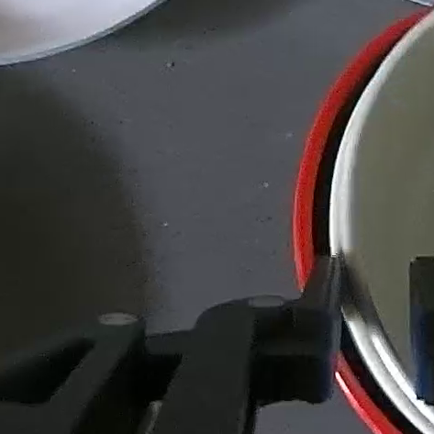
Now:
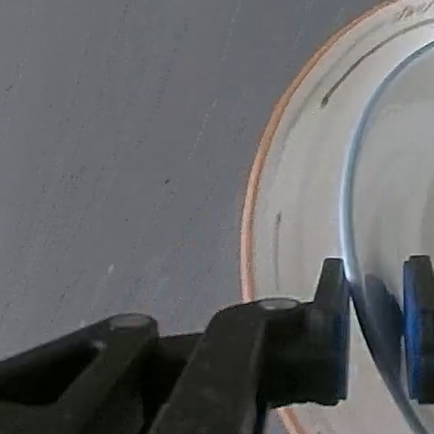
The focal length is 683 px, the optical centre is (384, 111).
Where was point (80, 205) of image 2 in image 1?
out of view
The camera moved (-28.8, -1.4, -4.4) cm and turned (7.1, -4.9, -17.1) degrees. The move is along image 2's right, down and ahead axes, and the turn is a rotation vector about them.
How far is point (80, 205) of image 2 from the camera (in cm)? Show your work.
In image 1: out of view, so can't triangulate
Depth by eye ~ 20.1 cm
